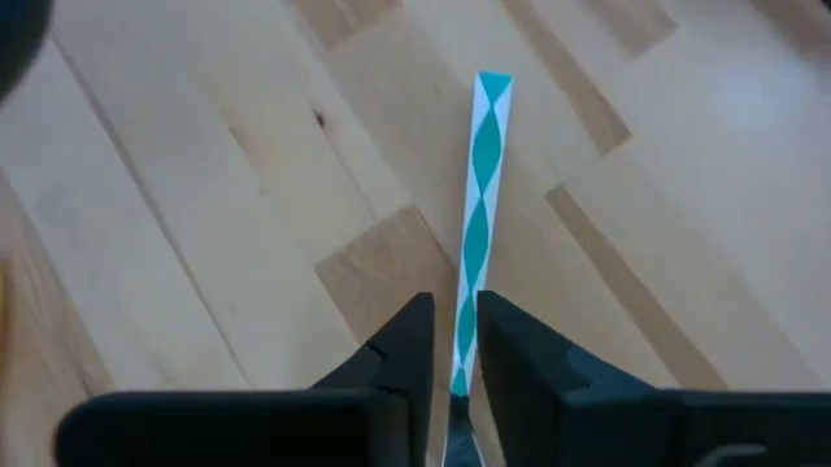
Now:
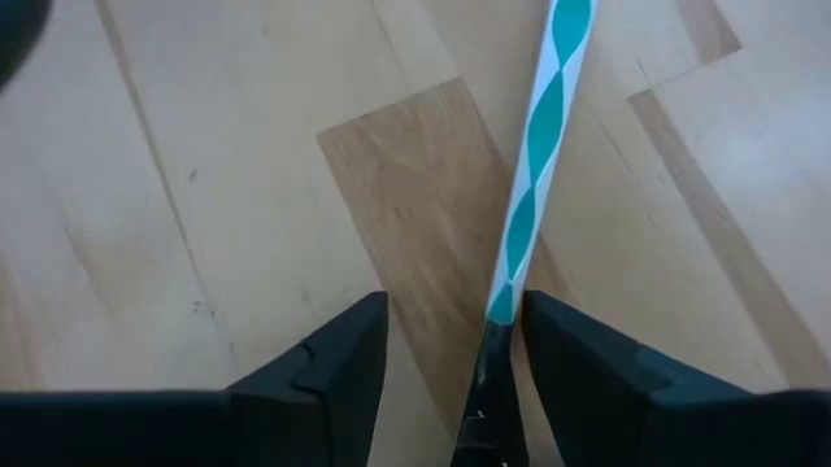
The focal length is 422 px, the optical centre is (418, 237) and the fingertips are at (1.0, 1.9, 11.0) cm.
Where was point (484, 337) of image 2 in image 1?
[451, 406]
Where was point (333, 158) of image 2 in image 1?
[328, 283]
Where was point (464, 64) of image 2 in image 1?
[415, 191]
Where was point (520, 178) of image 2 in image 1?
[461, 285]
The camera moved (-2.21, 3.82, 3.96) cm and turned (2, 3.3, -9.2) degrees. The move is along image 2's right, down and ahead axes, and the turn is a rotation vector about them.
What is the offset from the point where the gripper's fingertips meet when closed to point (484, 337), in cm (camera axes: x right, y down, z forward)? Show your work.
Match in image 1: (451, 406)
Lens distortion: small
Corrected for the turn = (451, 406) rotated by (-2, -3.3, 9.2) degrees = (398, 424)
Shift in y = 424 - 337 = 87 px
Pixels from centre = 424 - 237 = 187 px
Depth = (focal length * move down - pixels from centre * move ahead) / shift = (422 * 3.82 - 187 * 3.96) / 87 = (1612.04 - 740.52) / 87 = 871.52 / 87 = 10.0 cm
Right of the camera = (x - centre x) * depth / focal length = (484 - 418) * 10.0 / 422 = 1.6 cm
Down from the camera = (y - centre y) * depth / focal length = (337 - 237) * 10.0 / 422 = 2.4 cm
From the fingertips = (right, down, depth) - fingertips = (1.6, 2.4, 10.0) - (1.0, 1.9, 11.0) = (0.6, 0.5, -1.0) cm
Between the fingers? yes
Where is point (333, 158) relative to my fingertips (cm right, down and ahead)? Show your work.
Match in image 1: (328, 283)
Lens distortion: small
Corrected for the turn = (328, 283) rotated by (-2, -3.3, 9.2) degrees = (294, 281)
Shift in y = 281 - 158 = 123 px
Pixels from centre = 281 - 237 = 44 px
Depth = (focal length * move down - pixels from centre * move ahead) / shift = (422 * 3.82 - 44 * 3.96) / 123 = (1612.04 - 174.24) / 123 = 1437.8 / 123 = 11.7 cm
Right of the camera = (x - centre x) * depth / focal length = (333 - 418) * 11.7 / 422 = -2.4 cm
Down from the camera = (y - centre y) * depth / focal length = (158 - 237) * 11.7 / 422 = -2.2 cm
From the fingertips = (right, down, depth) - fingertips = (-2.4, -2.2, 11.7) - (1.0, 1.9, 11.0) = (-3.4, -4.1, 0.7) cm
Between the fingers? no
